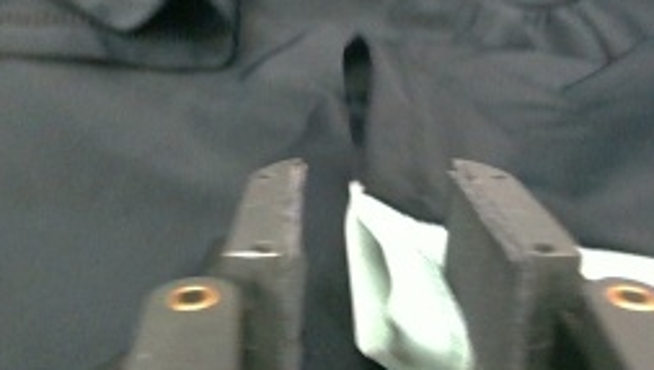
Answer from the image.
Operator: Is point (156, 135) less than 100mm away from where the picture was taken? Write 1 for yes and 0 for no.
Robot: 0
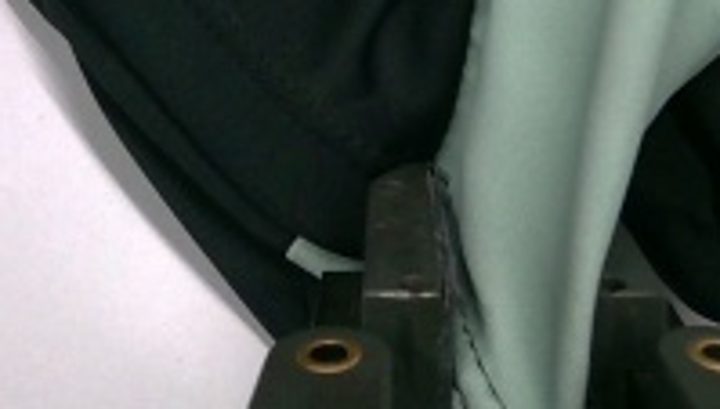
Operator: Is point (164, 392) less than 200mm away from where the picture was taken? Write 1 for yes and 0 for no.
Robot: 1
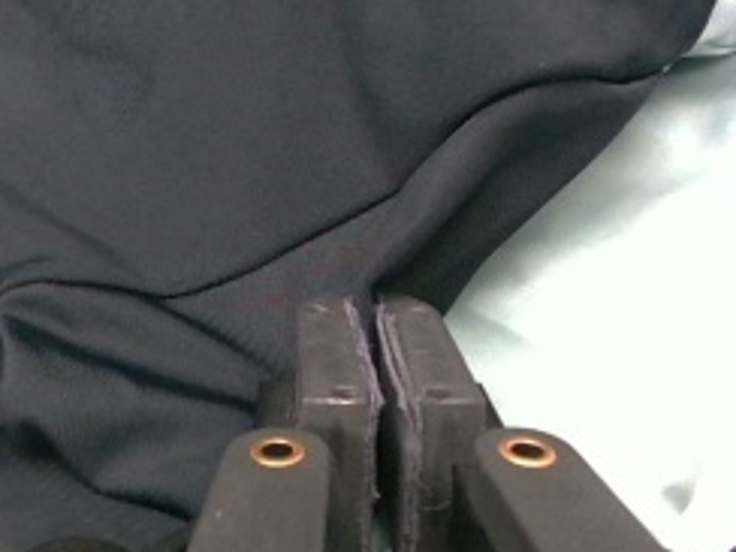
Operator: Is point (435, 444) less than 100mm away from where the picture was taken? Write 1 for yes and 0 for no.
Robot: 1
